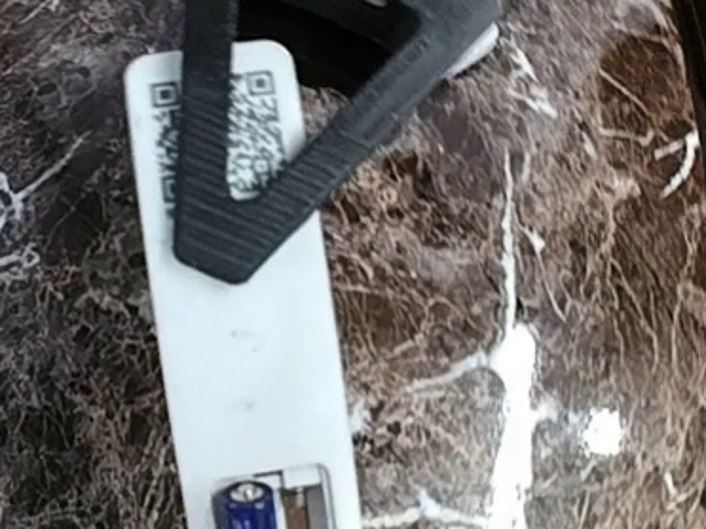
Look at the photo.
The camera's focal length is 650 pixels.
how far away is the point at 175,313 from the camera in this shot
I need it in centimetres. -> Looks like 12.0 centimetres.
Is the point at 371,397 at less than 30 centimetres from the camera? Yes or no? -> yes
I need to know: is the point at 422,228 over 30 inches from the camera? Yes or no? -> no
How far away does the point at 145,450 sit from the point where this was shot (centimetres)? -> It's roughly 22.5 centimetres from the lens.
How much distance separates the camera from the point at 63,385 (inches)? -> I'd say 9.0 inches.
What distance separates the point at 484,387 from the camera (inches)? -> 10.1 inches, roughly.
